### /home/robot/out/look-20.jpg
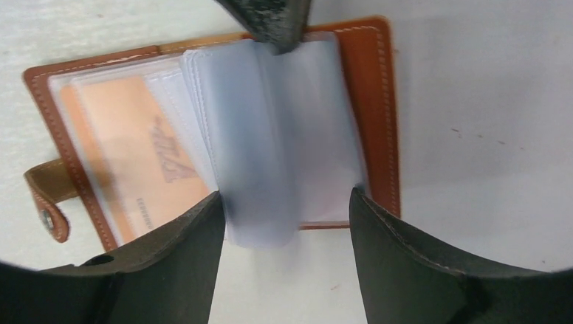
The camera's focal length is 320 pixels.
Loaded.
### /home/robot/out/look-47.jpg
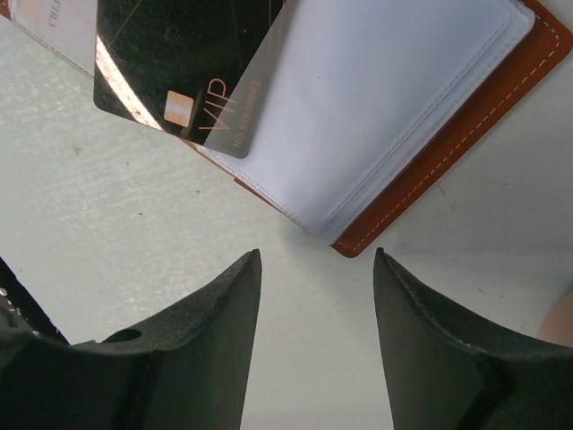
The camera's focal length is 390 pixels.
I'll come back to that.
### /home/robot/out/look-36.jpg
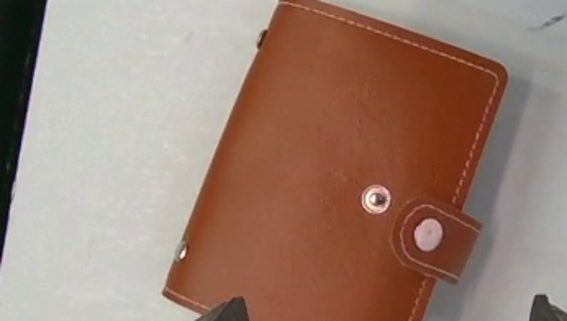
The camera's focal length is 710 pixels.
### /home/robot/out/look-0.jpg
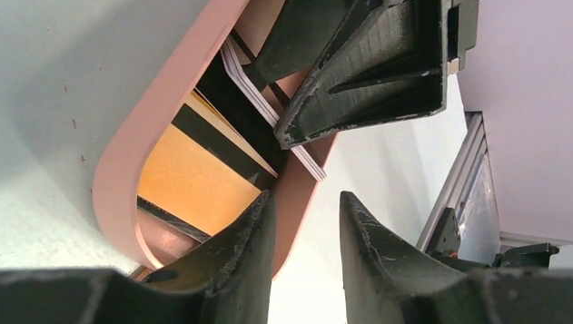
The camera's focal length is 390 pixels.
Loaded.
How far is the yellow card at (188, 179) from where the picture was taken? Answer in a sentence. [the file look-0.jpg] The camera is 19.2 centimetres from the yellow card at (188, 179).
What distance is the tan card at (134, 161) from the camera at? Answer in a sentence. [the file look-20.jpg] It's 16.0 centimetres away.
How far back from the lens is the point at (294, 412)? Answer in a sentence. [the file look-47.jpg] The point at (294, 412) sits about 22.4 centimetres away.
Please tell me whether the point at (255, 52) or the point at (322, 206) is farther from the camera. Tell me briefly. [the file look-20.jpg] the point at (322, 206)
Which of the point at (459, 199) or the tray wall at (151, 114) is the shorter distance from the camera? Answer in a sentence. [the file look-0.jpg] The tray wall at (151, 114) is closer.
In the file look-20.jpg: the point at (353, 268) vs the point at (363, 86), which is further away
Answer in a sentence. The point at (353, 268) lies farther out.
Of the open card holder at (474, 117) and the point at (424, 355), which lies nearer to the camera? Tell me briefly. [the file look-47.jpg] Should be the point at (424, 355).
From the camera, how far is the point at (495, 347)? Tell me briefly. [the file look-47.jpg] Close to 6.1 centimetres.
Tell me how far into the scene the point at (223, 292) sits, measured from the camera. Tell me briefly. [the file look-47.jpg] Approximately 10.2 centimetres.
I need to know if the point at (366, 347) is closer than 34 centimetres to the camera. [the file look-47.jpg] Yep
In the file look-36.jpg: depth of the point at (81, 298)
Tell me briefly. About 24.7 centimetres from the camera.
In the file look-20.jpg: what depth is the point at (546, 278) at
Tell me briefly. About 3.9 centimetres.
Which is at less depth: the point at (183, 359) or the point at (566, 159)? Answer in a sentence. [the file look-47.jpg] The point at (183, 359) is nearer.
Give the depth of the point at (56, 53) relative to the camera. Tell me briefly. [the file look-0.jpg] Somewhere near 16.4 centimetres.
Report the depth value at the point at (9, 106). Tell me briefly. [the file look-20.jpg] About 14.5 centimetres.
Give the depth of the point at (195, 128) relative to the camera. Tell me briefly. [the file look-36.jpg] 24.7 centimetres.
